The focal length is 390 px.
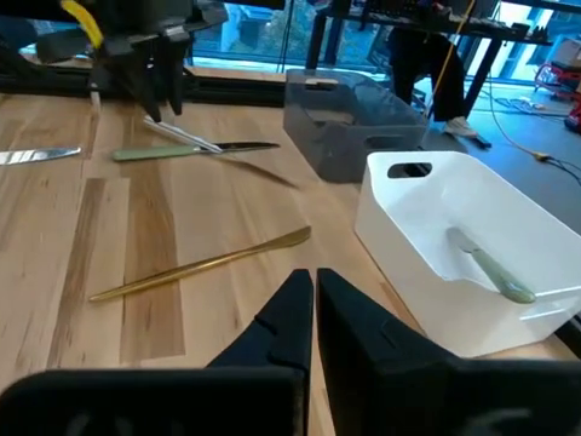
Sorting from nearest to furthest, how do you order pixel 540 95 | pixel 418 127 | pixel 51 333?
pixel 51 333
pixel 418 127
pixel 540 95

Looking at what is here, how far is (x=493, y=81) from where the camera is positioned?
3965mm

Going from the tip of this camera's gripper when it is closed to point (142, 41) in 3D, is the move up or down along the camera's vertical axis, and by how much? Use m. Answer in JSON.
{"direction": "up", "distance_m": 0.186}

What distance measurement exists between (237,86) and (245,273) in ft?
1.406

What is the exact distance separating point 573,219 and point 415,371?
277.6 cm

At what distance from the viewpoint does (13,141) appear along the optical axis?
1.450ft

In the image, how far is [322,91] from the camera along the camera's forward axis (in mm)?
621

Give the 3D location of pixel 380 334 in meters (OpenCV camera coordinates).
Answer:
(0.015, 0.020, 0.068)

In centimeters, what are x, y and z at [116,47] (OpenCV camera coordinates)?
(-15.6, -15.3, 34.6)

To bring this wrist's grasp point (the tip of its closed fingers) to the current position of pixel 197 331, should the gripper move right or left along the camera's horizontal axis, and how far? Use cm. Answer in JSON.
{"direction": "left", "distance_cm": 7.6}

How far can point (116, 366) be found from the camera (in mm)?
256

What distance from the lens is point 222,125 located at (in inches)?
22.57

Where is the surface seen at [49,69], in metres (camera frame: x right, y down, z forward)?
(-0.359, -0.220, 0.566)

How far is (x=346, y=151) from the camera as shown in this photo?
1.568ft

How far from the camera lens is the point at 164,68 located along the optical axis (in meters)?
0.392

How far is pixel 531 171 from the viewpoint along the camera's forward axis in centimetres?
275.9

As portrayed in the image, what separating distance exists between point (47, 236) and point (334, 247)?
265 millimetres

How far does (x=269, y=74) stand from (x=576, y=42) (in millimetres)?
4749

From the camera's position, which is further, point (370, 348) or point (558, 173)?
point (558, 173)

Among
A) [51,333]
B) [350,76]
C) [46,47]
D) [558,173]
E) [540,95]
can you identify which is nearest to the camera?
[51,333]

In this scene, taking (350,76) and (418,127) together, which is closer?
(418,127)

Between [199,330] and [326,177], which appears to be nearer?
[199,330]

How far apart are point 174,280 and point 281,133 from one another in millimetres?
328

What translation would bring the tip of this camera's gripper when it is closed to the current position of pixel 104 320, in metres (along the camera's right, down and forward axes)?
(-0.143, 0.056, 0.172)

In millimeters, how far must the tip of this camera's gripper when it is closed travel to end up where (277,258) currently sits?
261

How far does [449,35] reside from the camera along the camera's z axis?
2.446 m

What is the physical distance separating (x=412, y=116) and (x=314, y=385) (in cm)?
37.7
